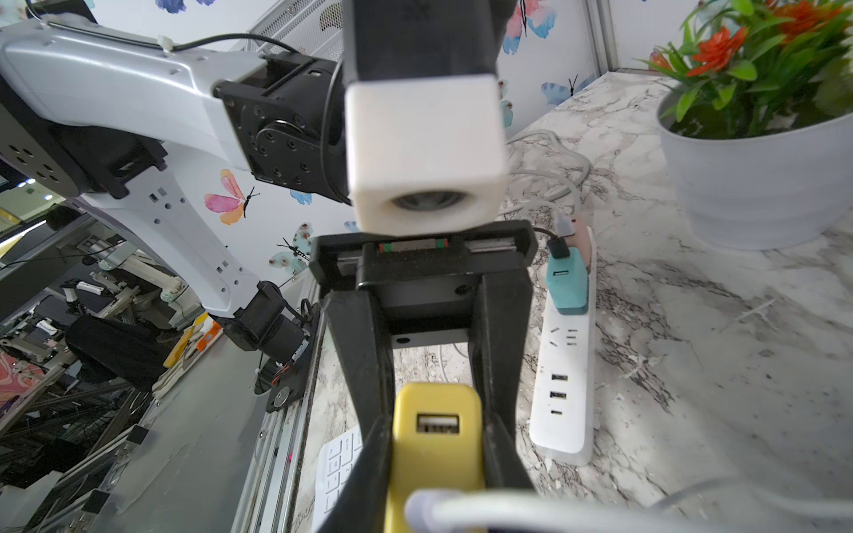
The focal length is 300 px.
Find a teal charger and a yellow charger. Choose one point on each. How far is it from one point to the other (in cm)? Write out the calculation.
Teal charger: pixel (567, 282), depth ≈ 25.4 cm
Yellow charger: pixel (436, 439), depth ≈ 7.9 cm
Offset in the image plane ≈ 11.9 cm
Depth offset = 25.4 − 7.9 = 17.5 cm
Distance = √(offset in the image plane² + depth offset²) = √(11.9² + 17.5²) = 21.2 cm
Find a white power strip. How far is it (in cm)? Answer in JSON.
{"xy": [561, 409], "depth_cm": 23.2}
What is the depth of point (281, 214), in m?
0.72
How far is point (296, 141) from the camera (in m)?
0.16
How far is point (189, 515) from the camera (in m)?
0.42
